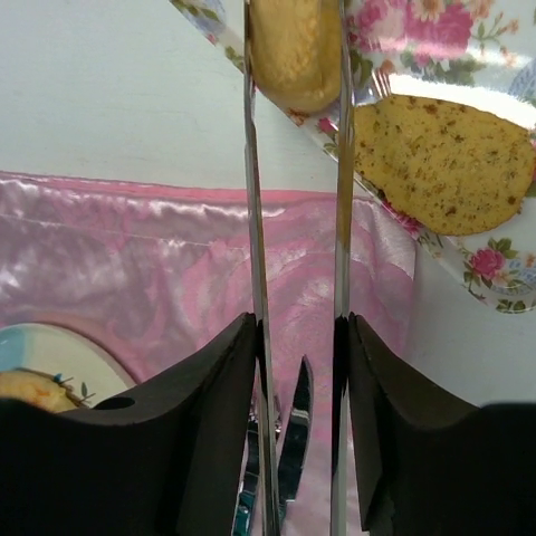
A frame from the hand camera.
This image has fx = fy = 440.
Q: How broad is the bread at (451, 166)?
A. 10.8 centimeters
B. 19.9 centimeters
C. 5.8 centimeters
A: C
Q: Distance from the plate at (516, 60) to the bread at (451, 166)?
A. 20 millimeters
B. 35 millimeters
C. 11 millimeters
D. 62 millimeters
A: D
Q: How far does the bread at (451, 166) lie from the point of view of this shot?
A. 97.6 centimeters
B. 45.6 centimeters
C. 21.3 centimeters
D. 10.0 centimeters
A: C
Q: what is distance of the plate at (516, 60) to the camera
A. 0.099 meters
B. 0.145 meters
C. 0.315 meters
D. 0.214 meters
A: D
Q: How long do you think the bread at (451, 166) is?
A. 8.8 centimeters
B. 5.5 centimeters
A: A
